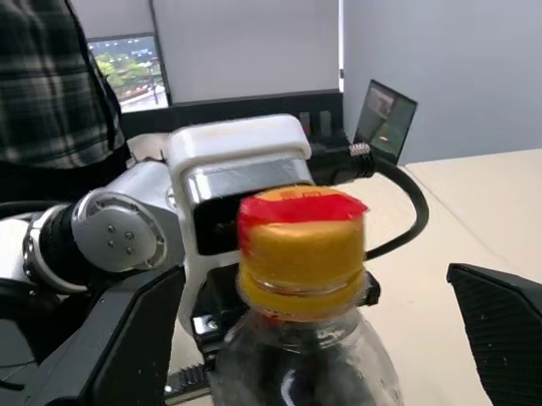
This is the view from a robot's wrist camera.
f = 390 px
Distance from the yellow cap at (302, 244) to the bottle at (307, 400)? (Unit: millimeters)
Approx. 42mm
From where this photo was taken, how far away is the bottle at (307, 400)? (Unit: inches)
Approx. 3.6in
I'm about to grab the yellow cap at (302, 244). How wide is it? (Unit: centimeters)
Approx. 2.5cm
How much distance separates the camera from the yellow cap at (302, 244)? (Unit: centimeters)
Approx. 7.1cm
